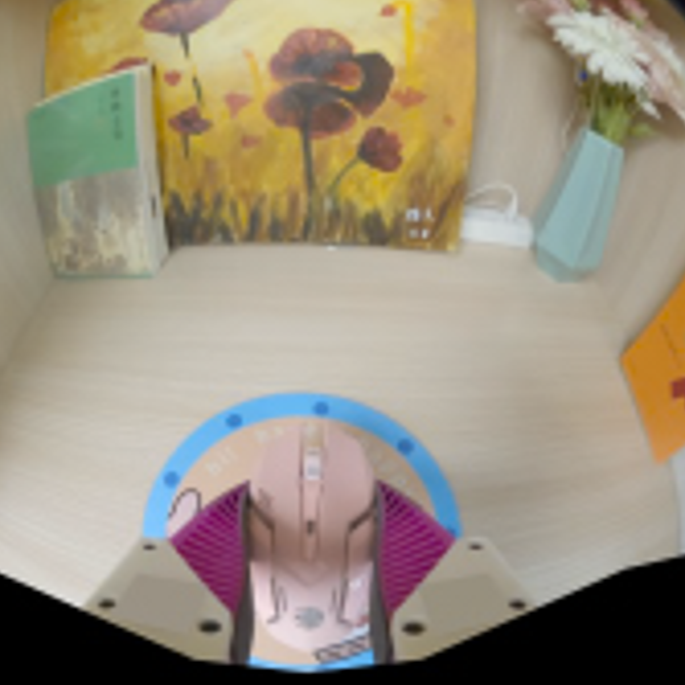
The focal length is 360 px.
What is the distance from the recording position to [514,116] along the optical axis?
1.151ft

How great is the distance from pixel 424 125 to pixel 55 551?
1.633ft

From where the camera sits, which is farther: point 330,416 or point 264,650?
point 330,416

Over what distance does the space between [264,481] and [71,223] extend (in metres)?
0.38

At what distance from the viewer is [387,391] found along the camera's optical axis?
283mm

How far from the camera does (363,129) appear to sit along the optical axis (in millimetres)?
309

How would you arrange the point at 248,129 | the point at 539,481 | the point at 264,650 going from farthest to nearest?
the point at 248,129
the point at 539,481
the point at 264,650

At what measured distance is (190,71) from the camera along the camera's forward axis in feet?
0.85

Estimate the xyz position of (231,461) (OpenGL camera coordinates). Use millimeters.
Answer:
(-77, -84, -235)

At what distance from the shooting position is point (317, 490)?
0.428ft

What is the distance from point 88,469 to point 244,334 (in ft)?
0.59

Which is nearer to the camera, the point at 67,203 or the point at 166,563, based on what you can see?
the point at 166,563

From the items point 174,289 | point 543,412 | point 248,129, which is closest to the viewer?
point 543,412

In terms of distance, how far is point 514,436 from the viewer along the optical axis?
26.0 centimetres

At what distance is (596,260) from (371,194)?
0.29 metres

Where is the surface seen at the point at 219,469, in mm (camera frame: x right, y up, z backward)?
(-85, -89, -230)

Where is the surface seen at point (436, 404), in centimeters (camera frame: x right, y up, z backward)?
(7.6, -4.9, -27.8)

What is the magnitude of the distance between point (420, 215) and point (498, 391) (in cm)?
20.2

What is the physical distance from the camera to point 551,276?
1.317 feet

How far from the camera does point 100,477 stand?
0.697ft

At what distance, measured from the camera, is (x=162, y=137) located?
0.30 meters

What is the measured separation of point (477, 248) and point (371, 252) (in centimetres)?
14.3

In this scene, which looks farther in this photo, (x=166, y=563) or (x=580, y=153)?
(x=580, y=153)
